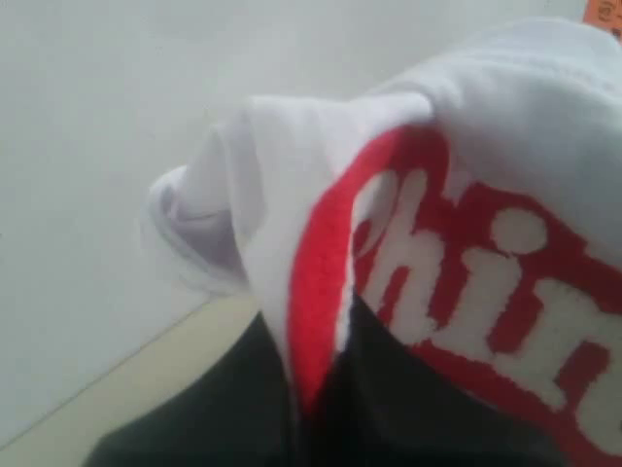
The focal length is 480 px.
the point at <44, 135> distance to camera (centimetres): 27.9
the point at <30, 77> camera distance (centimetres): 25.5
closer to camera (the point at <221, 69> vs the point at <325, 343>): point at <325, 343>
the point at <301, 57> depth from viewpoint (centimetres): 33.3
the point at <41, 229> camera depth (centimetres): 32.1
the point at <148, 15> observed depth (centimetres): 26.5
